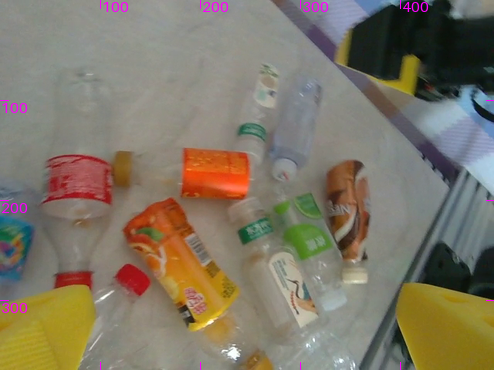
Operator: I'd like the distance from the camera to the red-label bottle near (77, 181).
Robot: roughly 27.8 cm
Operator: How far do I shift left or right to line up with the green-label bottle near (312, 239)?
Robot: right 8.2 cm
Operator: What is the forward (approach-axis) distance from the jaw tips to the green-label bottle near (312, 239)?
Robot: roughly 22.2 cm
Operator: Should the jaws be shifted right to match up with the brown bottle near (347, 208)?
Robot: yep
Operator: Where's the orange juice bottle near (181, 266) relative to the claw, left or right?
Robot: left
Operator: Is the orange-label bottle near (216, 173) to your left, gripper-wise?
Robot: yep
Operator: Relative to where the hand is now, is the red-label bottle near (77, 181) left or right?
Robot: left
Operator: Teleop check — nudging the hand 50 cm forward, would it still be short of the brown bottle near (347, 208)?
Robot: nope
